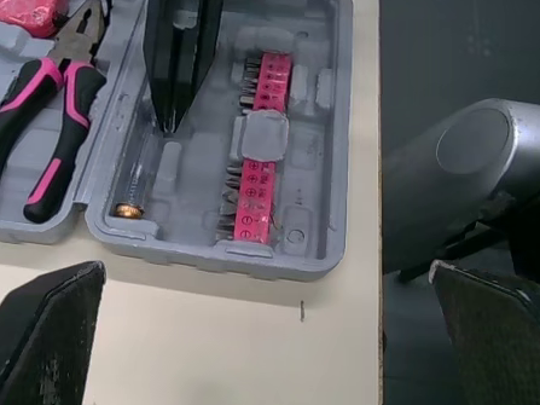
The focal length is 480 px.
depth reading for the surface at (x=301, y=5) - 311 mm
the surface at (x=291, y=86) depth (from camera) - 272 mm
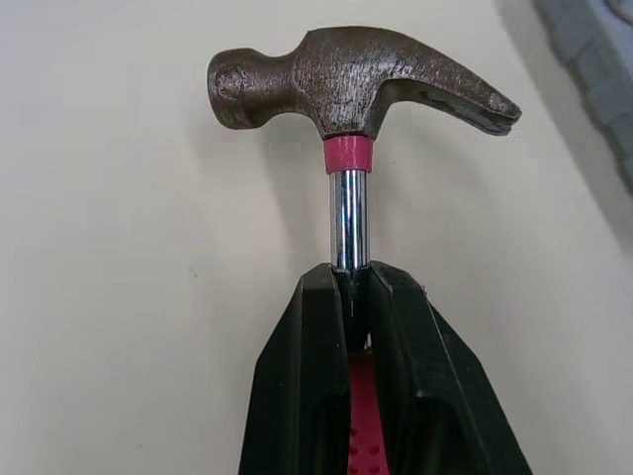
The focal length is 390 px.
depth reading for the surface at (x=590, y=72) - 126 mm
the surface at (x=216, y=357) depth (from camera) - 122 mm
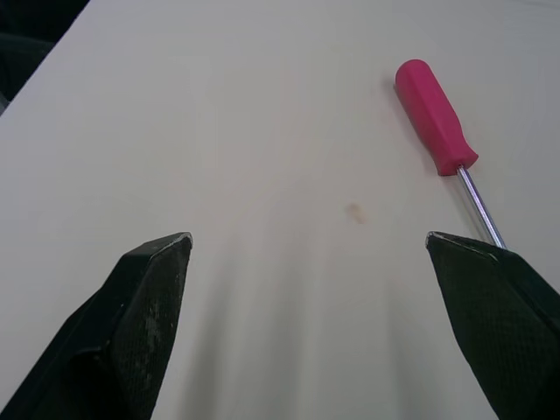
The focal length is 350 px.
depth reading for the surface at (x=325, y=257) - 167 mm
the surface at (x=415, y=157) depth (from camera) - 207 mm
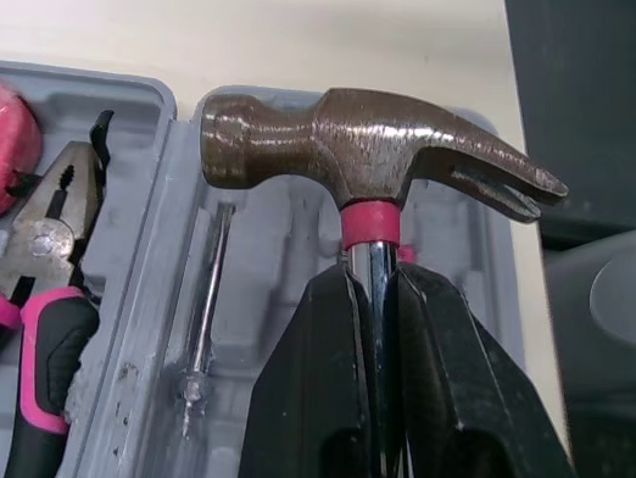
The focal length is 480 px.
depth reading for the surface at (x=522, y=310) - 176 mm
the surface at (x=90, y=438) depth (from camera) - 134 mm
